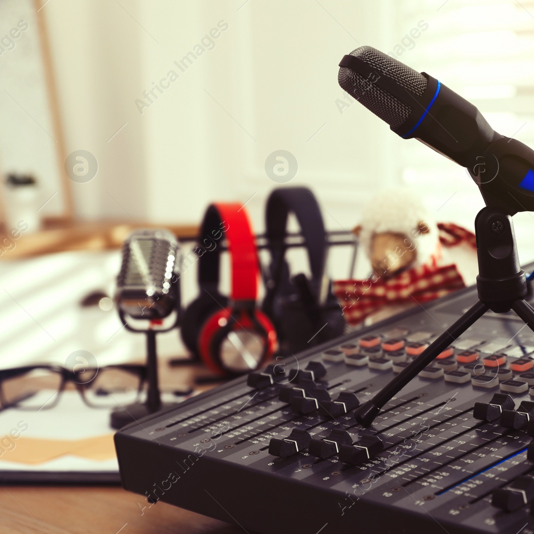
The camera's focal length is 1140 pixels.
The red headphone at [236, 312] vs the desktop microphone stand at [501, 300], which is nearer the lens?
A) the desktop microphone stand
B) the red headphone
A
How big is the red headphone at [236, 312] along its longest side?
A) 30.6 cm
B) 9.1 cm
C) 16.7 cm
C
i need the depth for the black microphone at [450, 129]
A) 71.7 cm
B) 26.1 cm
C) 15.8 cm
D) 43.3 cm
A
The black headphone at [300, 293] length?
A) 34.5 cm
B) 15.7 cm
B
